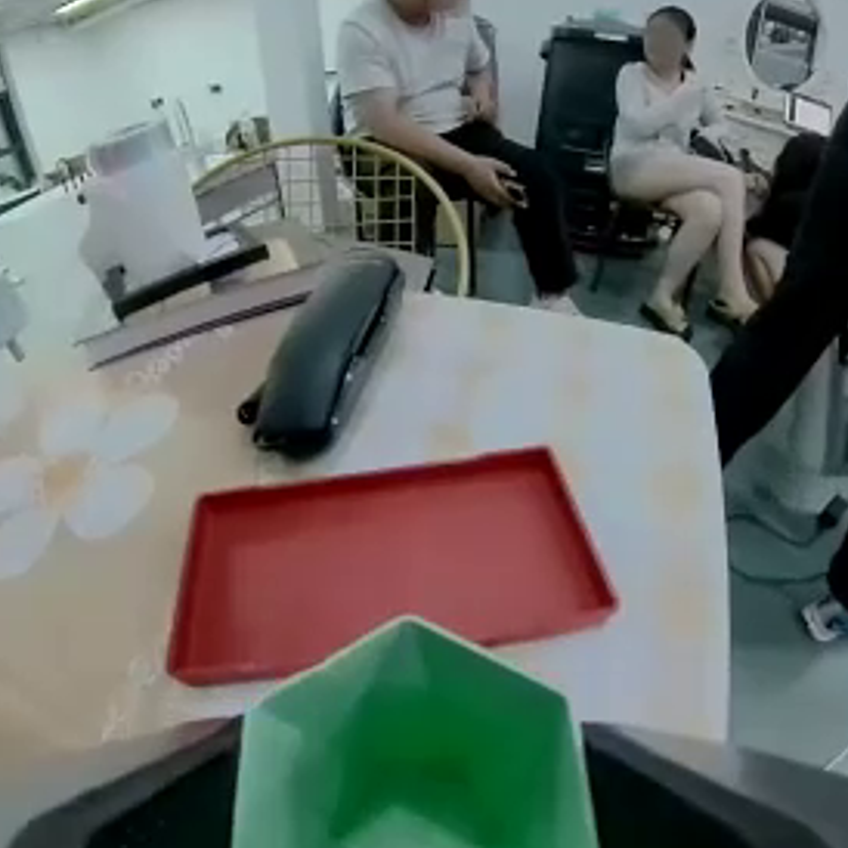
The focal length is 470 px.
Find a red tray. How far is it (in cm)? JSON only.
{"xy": [475, 549], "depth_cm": 22.5}
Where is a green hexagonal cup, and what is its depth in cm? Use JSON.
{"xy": [413, 827], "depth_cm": 13.1}
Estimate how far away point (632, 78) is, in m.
1.361
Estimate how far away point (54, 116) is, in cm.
301.7
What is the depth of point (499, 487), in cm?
24.8
